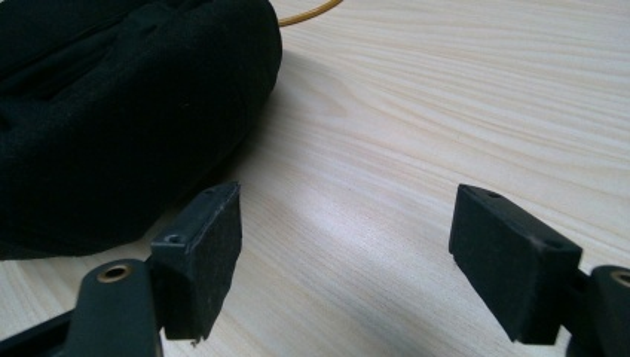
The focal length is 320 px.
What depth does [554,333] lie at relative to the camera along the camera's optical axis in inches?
2.73

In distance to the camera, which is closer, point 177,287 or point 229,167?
point 177,287

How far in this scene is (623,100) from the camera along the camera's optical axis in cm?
18.5

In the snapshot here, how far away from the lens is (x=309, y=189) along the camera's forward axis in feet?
0.590

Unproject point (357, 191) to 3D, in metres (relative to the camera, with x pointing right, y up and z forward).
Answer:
(0.023, -0.007, 0.175)

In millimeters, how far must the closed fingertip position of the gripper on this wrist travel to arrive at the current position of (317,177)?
72

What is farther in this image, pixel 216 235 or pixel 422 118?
pixel 422 118

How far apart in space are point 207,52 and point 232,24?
0.021m

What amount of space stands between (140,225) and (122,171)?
30mm

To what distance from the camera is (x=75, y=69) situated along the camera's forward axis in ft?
0.836

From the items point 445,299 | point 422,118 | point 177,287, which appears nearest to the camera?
point 177,287

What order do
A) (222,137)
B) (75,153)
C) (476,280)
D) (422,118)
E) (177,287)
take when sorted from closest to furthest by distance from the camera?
(177,287) → (476,280) → (75,153) → (222,137) → (422,118)

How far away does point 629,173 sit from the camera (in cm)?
15.8

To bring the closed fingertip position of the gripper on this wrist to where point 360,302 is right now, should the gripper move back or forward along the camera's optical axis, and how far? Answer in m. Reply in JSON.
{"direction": "forward", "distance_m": 0.028}

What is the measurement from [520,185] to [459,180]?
2.9cm

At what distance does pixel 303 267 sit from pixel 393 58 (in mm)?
167

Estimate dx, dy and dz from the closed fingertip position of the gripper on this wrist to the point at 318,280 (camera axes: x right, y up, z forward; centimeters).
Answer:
(-0.7, -4.1, 3.7)

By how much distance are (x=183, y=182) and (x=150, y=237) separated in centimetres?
4.9

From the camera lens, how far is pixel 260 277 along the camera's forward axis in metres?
0.155

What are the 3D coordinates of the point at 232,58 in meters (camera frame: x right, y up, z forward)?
(-0.037, 0.054, 0.146)

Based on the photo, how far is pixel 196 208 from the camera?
81 mm

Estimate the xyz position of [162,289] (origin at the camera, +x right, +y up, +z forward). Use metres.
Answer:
(-0.031, -0.023, 0.066)

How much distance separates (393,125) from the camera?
0.199 metres

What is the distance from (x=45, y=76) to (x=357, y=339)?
0.291m

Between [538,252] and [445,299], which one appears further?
[445,299]

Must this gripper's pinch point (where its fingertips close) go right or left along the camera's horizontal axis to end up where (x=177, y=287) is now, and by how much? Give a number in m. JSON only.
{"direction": "left", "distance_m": 0.037}

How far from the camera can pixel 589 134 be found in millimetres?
174
